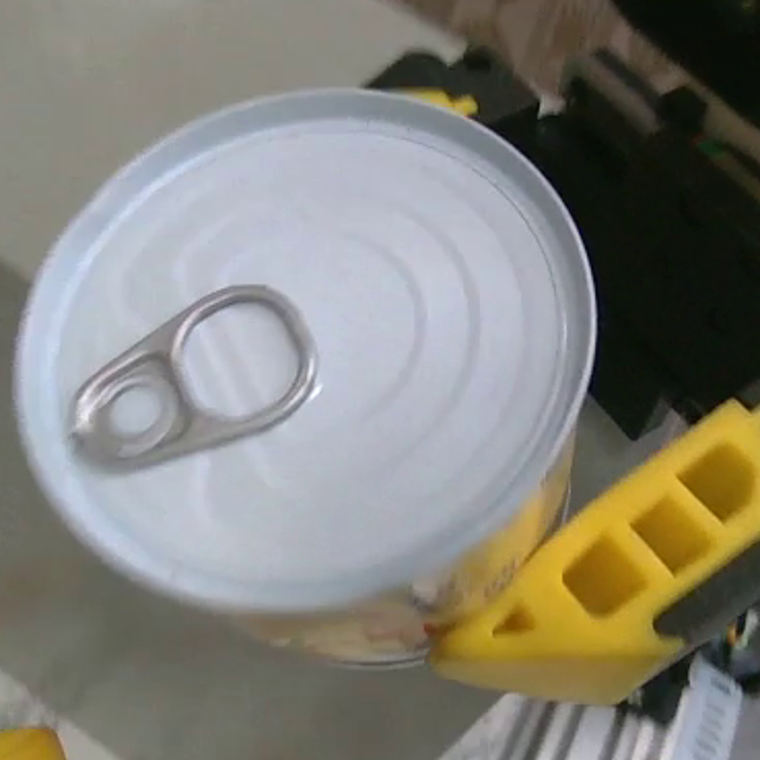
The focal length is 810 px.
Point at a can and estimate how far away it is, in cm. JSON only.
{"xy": [307, 336], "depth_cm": 10.4}
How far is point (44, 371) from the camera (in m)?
0.11
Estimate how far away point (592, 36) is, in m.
0.68
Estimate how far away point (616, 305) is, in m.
0.18
